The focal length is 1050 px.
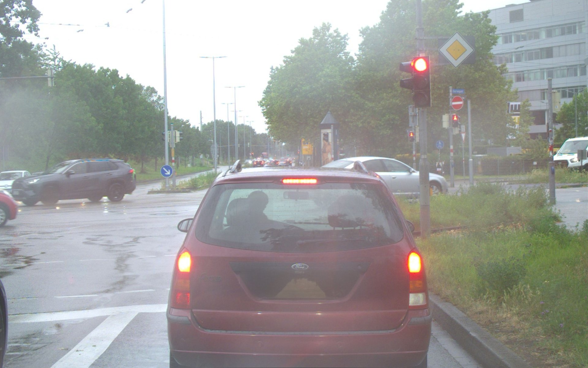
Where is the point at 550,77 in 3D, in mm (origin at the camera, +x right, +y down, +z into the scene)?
(1714, -706, 7027)

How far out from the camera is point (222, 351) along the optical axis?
237 inches

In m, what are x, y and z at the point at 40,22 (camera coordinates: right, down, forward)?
(-15.73, -9.92, 65.28)

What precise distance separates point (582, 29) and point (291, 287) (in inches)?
108

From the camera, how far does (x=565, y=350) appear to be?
24.8ft

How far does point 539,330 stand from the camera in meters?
8.39

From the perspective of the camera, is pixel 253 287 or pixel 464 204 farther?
pixel 464 204

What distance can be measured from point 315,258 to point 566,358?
2326 mm

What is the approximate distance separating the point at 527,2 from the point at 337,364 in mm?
2776

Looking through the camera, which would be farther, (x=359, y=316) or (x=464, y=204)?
(x=464, y=204)

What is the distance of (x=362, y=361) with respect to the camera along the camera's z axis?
19.7 ft

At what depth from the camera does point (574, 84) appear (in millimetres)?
7077

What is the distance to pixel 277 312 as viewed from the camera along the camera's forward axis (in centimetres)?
607

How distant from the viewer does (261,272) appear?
20.0ft

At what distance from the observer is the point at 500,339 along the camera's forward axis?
837cm

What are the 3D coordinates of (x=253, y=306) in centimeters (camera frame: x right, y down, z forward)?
(-23, 70, 606)

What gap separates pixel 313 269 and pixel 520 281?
4.01m

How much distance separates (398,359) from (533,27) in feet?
8.31

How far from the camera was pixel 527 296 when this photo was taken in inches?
371

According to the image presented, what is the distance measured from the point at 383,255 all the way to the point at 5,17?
202 ft

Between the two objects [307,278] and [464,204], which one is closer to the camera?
[307,278]
